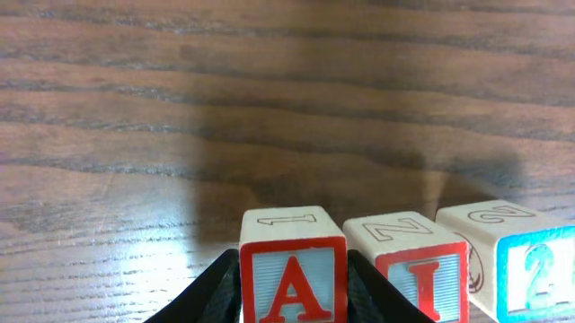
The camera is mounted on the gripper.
direct distance the surface at <210, 105>–the surface at <196, 193>: 3 cm
real distance the surface at <290, 293> to the surface at <454, 39>: 11 cm
block position in the image: <292, 273>
